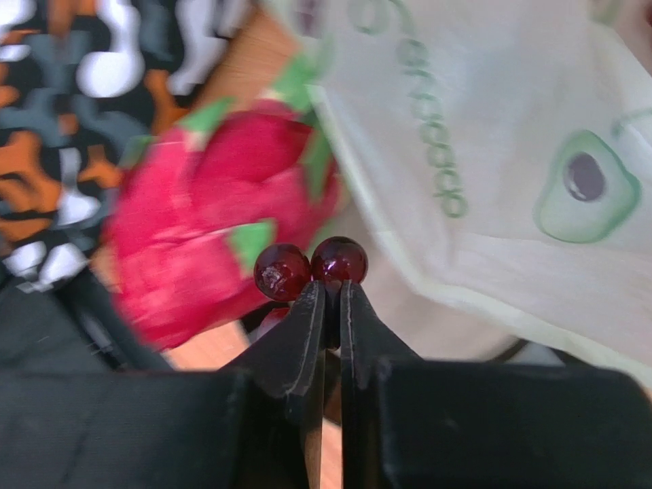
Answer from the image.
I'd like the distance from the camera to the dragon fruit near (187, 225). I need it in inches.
Around 6.8 in.

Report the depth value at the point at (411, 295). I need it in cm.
24.9 cm or so.

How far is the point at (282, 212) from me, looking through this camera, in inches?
It's about 7.1 in away.

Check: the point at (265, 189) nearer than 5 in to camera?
No

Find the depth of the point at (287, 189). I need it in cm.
Maybe 18.3 cm.

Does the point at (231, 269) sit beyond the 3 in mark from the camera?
Yes

